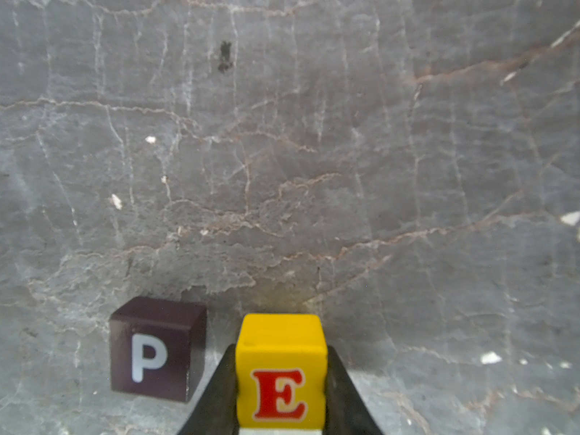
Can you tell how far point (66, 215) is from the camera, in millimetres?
Roughly 94mm

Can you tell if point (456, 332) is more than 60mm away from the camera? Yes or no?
Yes

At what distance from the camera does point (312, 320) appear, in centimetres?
Roughly 9.0cm

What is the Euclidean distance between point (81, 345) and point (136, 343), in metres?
Roughly 0.042m

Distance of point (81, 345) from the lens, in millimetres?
Roughly 103mm

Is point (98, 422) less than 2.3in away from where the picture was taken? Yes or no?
No

